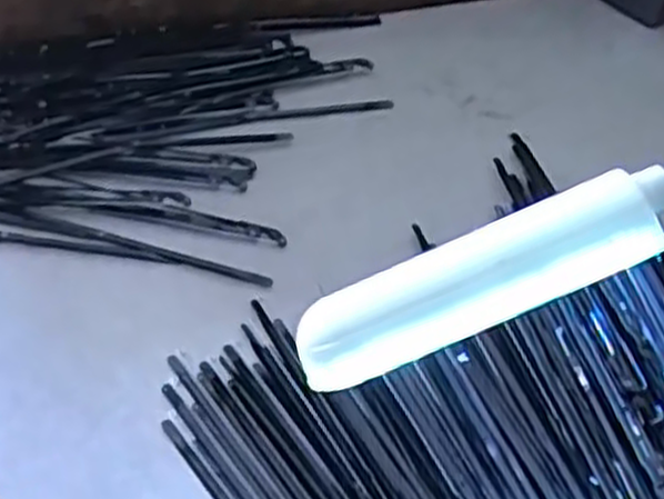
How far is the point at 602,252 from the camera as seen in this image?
186 mm

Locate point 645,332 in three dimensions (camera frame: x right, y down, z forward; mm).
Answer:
(144, 38, 409)

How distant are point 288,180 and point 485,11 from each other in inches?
9.28

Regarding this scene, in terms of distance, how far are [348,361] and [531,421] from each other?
20.9 cm

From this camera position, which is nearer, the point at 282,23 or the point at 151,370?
the point at 151,370

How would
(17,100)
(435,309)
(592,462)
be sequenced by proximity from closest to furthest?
(435,309)
(592,462)
(17,100)

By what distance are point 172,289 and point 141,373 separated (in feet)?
0.164

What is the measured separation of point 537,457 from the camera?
36.7cm

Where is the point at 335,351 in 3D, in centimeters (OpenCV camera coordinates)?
(0.1, 2.2, 19.0)

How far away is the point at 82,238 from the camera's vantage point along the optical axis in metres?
0.438

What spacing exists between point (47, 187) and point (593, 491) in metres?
0.301

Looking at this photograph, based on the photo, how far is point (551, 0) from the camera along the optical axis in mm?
648

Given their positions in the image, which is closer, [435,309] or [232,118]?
[435,309]

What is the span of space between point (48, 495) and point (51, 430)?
27 millimetres

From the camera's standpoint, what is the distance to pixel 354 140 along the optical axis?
1.687 ft

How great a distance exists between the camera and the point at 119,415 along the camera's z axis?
0.378 metres

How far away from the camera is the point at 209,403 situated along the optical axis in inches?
15.09

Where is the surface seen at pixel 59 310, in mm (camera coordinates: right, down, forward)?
(-131, 29, 412)

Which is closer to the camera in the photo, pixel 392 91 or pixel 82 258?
pixel 82 258

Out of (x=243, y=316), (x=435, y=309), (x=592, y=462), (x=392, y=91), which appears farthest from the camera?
(x=392, y=91)

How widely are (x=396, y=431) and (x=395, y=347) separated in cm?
19.4

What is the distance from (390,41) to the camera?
58.3cm

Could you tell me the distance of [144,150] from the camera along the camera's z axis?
1.583 ft
